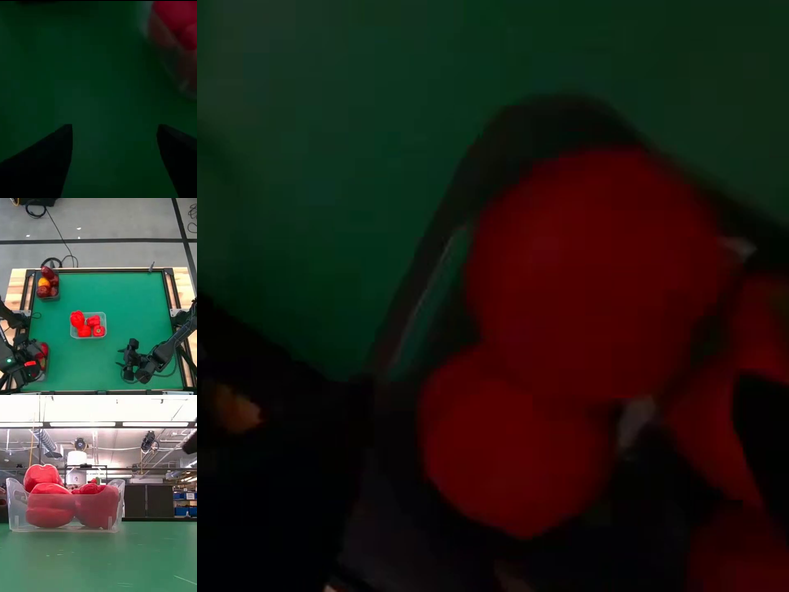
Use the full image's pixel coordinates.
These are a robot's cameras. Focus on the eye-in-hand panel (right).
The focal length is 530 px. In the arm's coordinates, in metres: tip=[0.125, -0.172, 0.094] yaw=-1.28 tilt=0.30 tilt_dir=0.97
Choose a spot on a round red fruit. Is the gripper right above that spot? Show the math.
Round red fruit: pixel (597, 272)
Spot straight below the gripper: (587, 318)
Offset right in the image ≈ 0.007 m
Offset up in the image ≈ 0.023 m
Image right, in the arm's axes = (cos(yaw), sin(yaw)) = (cos(-1.28), sin(-1.28)) = (0.287, -0.958)
Image up, in the arm's axes = (-sin(yaw), cos(yaw)) = (0.958, 0.287)
Move = offset right × image right + offset up × image up = 0.007 × (0.287, -0.958) + 0.023 × (0.958, 0.287) = (0.024, 0.000) m
New position = tip + move = (0.125, -0.172) + (0.024, 0.000) = (0.149, -0.172) m
Distance to move = √(0.024² + 0.000²) = 0.024 m
Lined up (within 0.02 m)? 0.024 ≥ 0.02, so no
